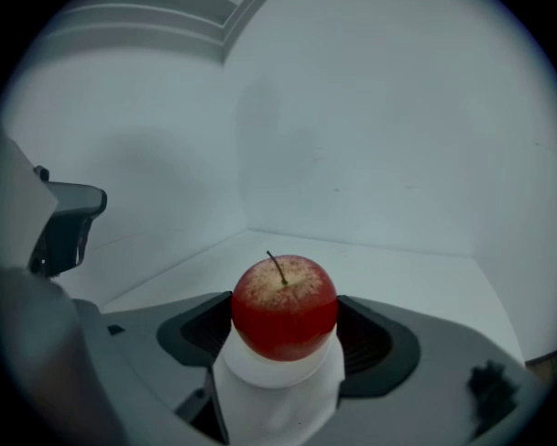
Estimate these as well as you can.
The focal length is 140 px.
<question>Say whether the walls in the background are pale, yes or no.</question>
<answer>Yes, they are pale.</answer>
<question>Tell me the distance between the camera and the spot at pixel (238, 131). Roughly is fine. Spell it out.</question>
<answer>forty-nine centimetres</answer>
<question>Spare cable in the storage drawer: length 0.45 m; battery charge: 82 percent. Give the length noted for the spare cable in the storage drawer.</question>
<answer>0.45 m</answer>
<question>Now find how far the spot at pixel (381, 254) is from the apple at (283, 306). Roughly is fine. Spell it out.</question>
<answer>thirty-four centimetres</answer>
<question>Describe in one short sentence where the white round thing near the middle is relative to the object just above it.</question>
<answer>The white round thing is directly below the red apple.</answer>
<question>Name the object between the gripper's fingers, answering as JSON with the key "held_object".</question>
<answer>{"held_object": "red apple"}</answer>
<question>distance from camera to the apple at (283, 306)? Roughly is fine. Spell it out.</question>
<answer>six centimetres</answer>
